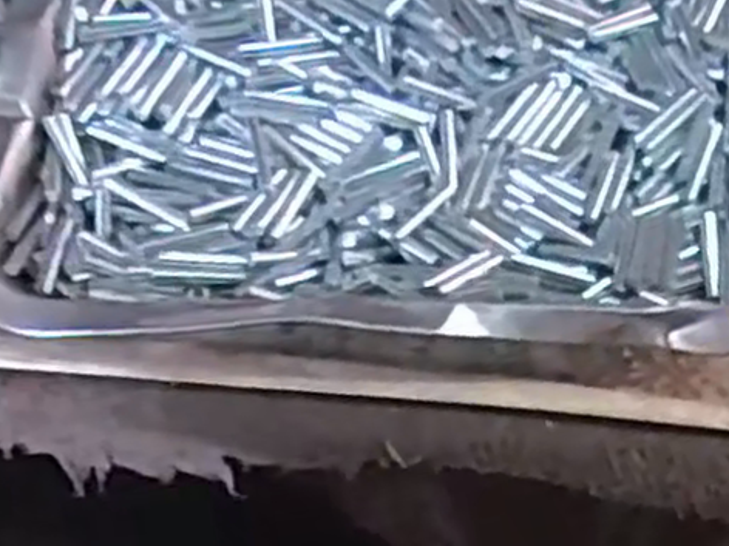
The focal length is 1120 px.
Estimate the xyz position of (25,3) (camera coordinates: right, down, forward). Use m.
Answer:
(-0.110, -0.088, 0.392)

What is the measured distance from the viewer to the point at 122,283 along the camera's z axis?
35.2cm

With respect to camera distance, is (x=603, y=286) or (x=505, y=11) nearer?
(x=603, y=286)

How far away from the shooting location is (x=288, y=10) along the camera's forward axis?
39.4 cm

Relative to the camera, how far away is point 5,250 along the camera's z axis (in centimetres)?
35.5

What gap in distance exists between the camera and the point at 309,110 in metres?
0.377

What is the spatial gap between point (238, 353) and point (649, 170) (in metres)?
0.146

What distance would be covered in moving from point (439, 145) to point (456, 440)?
0.097 metres

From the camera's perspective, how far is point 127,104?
1.253 feet

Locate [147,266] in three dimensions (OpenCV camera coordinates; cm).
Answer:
(-6.6, -0.1, 35.6)

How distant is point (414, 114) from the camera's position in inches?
14.70

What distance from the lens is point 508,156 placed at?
1.222 ft

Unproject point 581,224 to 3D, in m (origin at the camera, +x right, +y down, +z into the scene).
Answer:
(0.071, -0.016, 0.363)

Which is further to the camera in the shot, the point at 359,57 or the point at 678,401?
the point at 359,57

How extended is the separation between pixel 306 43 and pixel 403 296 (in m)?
0.101

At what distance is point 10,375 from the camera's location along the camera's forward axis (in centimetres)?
35.7

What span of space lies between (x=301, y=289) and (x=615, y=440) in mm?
107

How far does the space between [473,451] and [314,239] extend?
84 millimetres

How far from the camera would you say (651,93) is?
376mm

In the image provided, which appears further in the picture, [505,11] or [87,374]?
[505,11]

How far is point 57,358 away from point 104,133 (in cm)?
7.7
